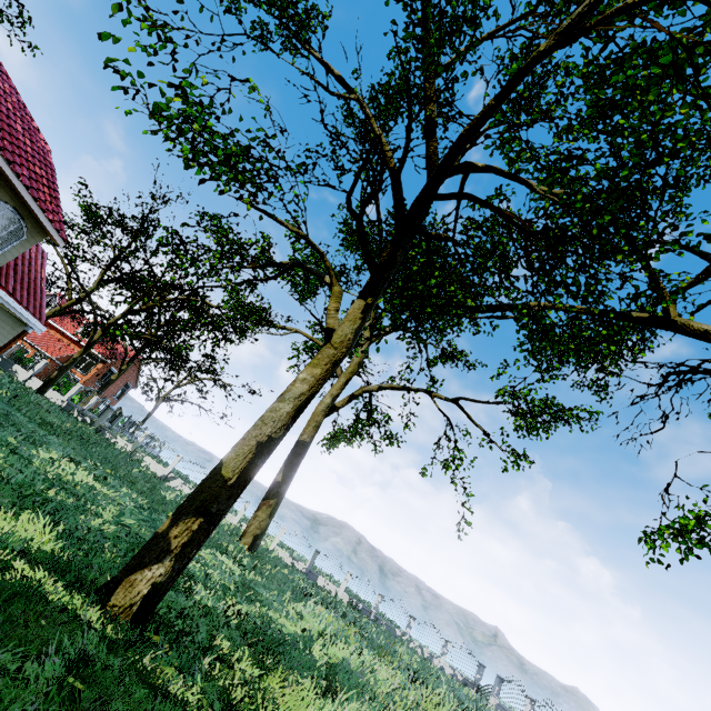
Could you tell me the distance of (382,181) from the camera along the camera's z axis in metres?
8.34

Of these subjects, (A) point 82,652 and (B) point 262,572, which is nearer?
(A) point 82,652

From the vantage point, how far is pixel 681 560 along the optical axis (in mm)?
10508

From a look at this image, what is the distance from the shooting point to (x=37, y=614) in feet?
12.9

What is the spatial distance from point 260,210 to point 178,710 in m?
9.42

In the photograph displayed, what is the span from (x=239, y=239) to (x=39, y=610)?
1635 centimetres

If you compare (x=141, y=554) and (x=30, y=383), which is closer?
(x=141, y=554)

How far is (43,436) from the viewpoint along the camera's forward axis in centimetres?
1432

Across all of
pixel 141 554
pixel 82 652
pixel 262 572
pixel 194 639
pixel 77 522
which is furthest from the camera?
pixel 262 572

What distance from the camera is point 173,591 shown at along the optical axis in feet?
24.1

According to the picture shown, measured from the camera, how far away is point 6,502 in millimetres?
6039

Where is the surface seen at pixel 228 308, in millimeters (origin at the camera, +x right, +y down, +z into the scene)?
(-9532, -3538, 26641)

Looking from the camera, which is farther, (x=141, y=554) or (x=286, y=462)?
(x=286, y=462)

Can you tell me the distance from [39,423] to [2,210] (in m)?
8.73

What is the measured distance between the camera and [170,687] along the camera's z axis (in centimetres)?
431

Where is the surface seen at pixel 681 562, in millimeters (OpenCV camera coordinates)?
(9616, 6110, 10484)

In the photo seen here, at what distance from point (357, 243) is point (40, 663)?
15.4 m

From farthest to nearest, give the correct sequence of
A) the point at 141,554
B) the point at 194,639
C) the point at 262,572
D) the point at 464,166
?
the point at 262,572 → the point at 464,166 → the point at 194,639 → the point at 141,554

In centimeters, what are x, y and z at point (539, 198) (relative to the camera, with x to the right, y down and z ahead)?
(822, -703, 1590)

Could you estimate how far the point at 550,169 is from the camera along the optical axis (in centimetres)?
1022

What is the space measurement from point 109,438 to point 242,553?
679 inches

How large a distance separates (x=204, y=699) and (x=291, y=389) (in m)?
4.80

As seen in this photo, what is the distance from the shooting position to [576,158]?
1002cm
